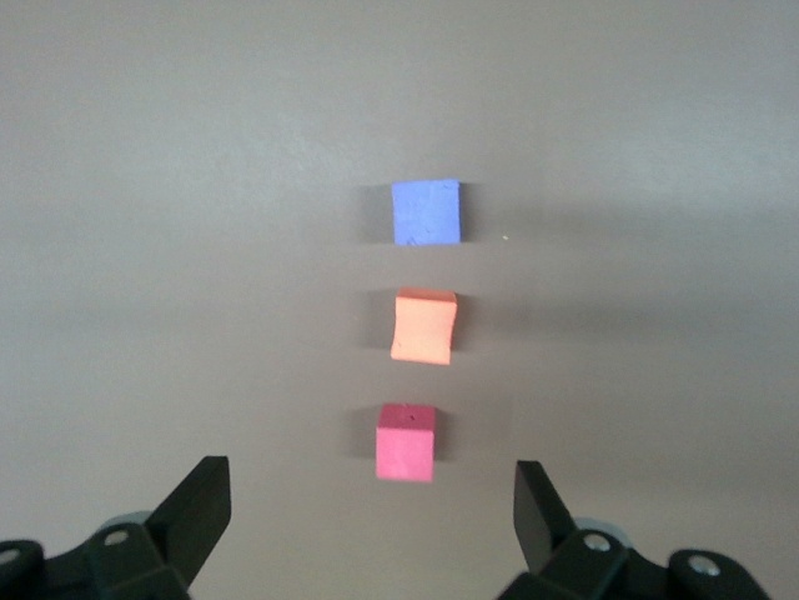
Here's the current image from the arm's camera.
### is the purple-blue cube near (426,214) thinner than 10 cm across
yes

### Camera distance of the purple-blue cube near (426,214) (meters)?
roughly 0.449 m

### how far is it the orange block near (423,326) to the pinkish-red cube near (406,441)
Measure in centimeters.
roughly 12.7 cm

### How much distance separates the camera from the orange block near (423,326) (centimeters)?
roughly 47.6 cm

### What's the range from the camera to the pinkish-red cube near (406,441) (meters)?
roughly 0.508 m

